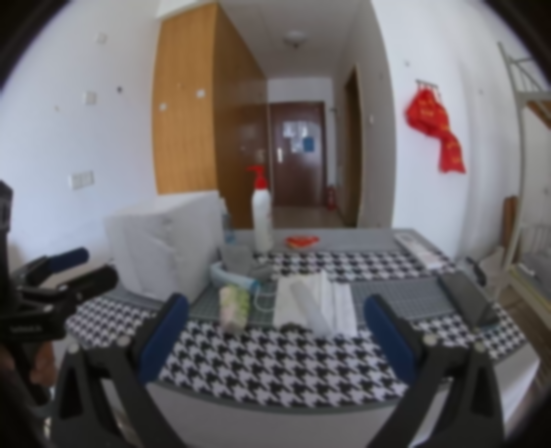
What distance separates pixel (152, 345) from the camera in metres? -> 0.065 metres.
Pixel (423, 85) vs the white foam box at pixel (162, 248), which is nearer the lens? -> The white foam box at pixel (162, 248).
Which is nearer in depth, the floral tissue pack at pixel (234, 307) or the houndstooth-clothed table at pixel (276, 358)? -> The houndstooth-clothed table.
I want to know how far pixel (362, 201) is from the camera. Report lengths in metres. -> 2.060 metres.
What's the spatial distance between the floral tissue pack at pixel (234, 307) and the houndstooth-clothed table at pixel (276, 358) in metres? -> 0.091 metres.
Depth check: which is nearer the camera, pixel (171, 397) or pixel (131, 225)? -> Pixel (171, 397).
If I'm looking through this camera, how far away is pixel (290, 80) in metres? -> 3.206 metres.
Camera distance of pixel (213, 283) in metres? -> 0.363 metres.
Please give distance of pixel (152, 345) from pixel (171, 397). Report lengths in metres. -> 0.175 metres.
